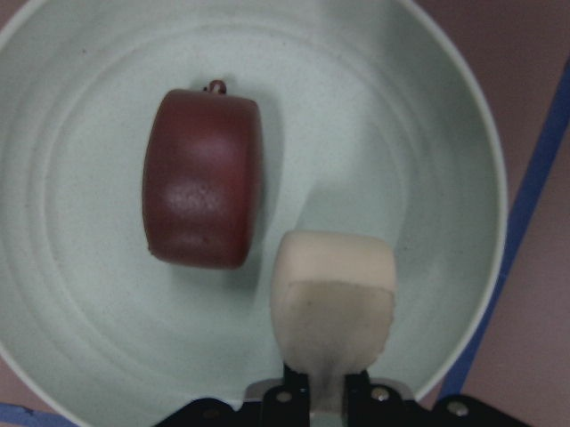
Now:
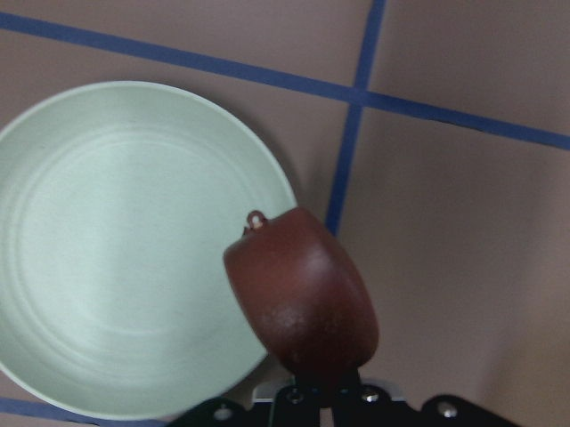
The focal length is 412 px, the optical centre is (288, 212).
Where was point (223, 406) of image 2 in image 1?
on the gripper
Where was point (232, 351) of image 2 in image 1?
hidden
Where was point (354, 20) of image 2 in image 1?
out of view
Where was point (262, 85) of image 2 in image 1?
out of view
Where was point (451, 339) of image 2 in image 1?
out of view
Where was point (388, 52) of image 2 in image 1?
out of view
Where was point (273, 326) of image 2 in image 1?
moved
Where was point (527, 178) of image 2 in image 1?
out of view
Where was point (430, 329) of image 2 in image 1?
out of view
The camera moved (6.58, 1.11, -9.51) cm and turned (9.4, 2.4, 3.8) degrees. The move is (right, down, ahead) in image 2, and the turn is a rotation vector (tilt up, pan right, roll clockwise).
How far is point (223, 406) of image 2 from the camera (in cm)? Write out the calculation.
Match in image 1: it moves with the camera, so can't triangulate
Depth ≈ 11.3 cm
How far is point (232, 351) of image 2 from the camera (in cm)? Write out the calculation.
Match in image 1: hidden, so can't triangulate
Depth ≈ 26.0 cm
